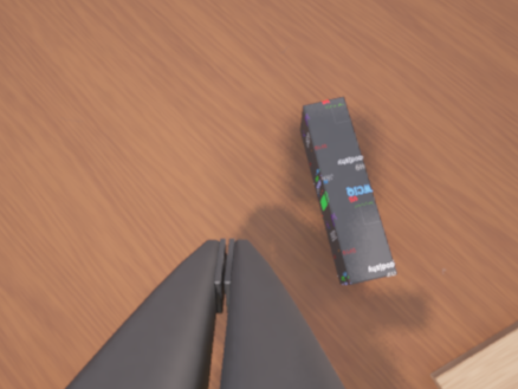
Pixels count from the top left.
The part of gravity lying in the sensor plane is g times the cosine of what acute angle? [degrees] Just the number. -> 77
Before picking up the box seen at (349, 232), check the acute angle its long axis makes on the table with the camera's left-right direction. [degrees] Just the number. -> 78
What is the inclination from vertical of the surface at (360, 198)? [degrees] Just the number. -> 90
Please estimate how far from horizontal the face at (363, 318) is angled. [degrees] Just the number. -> 0
